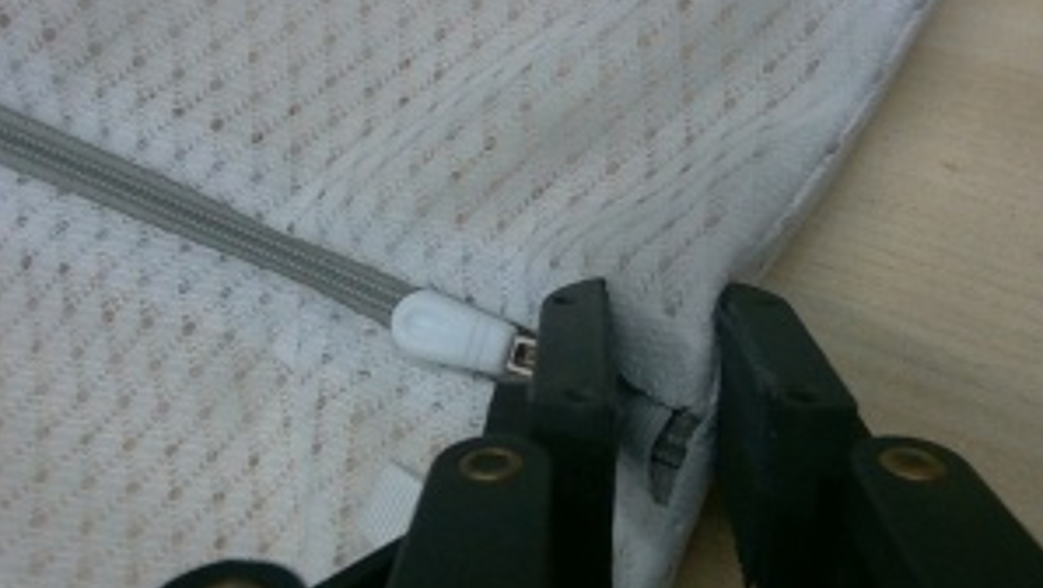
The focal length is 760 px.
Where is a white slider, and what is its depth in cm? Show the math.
Pixel: (449, 334)
Edges: (394, 319), (517, 349)
Size in the image = √((517 - 394)² + (349 - 319)²) = 127 px
Actual size ≈ 1.9 cm
Distance from the camera = focal length · actual size / size in the image = 760 · 1.9 / 127 = 11.4 cm
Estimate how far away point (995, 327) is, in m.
0.11
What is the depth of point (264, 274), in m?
0.13
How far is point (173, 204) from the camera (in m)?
0.14
